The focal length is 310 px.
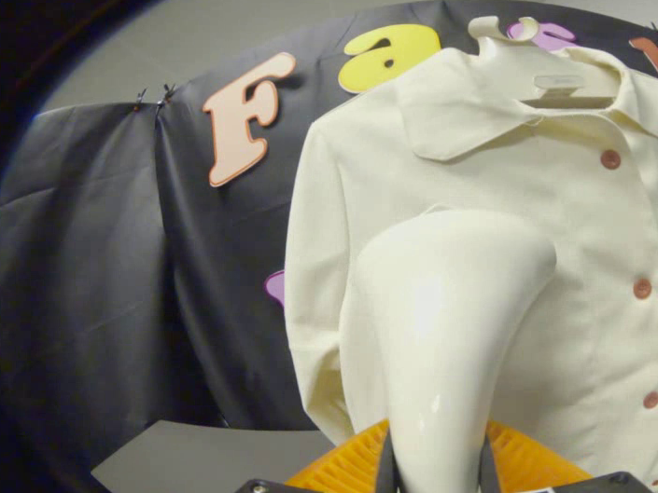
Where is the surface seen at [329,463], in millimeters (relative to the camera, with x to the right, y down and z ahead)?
(-9, 88, 85)

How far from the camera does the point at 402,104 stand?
0.194m

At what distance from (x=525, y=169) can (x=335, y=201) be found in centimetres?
12.8

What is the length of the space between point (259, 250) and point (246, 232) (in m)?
0.053

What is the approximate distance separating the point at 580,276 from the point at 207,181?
2.421 ft

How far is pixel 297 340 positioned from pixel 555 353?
16.8cm

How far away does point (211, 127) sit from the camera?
2.286 feet

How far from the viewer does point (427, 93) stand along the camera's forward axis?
0.182 meters

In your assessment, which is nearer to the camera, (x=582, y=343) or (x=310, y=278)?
(x=582, y=343)

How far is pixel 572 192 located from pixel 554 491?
0.175 meters

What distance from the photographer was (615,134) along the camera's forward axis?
0.117 m

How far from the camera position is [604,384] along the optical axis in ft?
0.356

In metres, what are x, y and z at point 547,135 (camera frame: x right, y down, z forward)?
(0.125, -0.088, 0.144)

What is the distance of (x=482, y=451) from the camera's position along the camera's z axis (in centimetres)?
7.8

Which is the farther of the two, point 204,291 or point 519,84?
point 204,291

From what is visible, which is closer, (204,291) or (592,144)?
(592,144)

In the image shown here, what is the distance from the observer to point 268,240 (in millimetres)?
623

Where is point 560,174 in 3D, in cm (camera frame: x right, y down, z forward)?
(13.0, -5.6, 14.0)

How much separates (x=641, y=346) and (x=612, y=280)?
0.055 meters

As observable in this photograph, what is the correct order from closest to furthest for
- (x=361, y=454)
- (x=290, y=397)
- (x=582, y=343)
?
(x=361, y=454), (x=582, y=343), (x=290, y=397)

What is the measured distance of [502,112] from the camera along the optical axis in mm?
151

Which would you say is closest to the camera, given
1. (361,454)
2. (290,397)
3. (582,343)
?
(361,454)

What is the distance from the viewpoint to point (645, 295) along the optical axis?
0.348 ft
